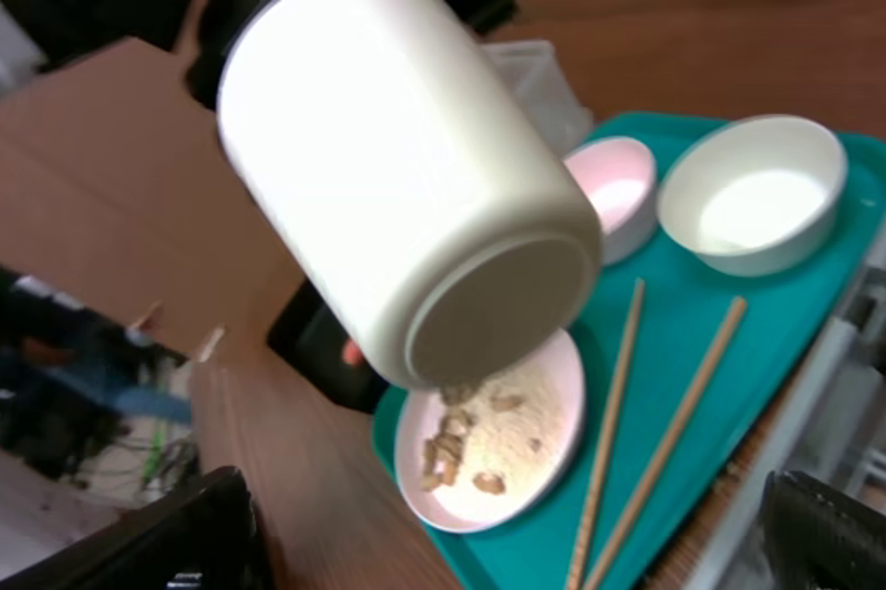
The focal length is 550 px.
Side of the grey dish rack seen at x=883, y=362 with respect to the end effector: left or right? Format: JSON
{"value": "right"}

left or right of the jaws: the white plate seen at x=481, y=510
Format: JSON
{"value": "left"}

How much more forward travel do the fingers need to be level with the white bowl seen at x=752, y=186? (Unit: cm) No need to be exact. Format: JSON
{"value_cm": 30}

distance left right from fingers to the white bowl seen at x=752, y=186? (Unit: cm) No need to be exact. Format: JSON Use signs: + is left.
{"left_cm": -17}

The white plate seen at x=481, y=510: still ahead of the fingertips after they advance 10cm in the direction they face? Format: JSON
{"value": true}

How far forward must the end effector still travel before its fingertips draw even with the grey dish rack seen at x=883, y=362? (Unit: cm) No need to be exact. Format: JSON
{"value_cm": 16}

